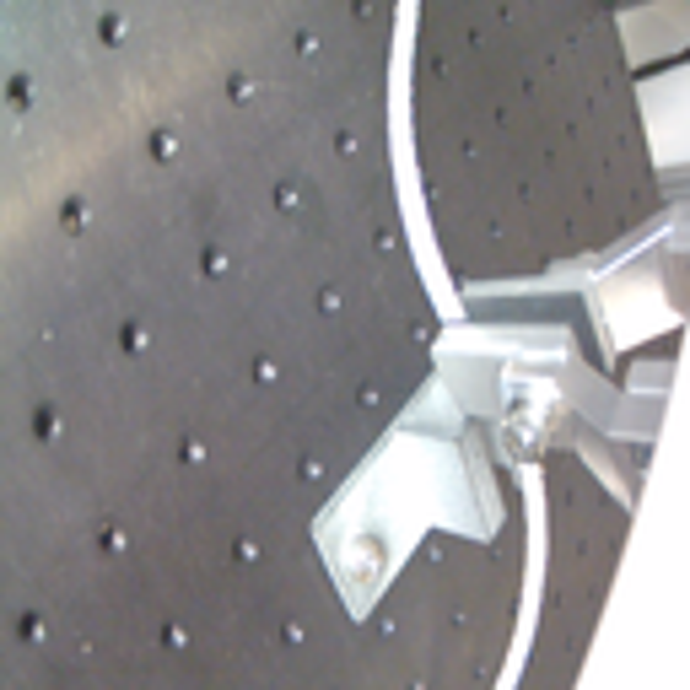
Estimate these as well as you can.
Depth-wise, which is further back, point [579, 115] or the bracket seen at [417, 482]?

I think point [579, 115].

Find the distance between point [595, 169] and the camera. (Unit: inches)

I'd estimate 10in.

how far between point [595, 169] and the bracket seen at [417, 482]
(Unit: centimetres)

16cm

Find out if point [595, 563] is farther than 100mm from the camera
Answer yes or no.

Yes

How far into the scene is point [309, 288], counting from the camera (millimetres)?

It's roughly 150mm from the lens.

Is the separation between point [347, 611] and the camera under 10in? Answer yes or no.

Yes

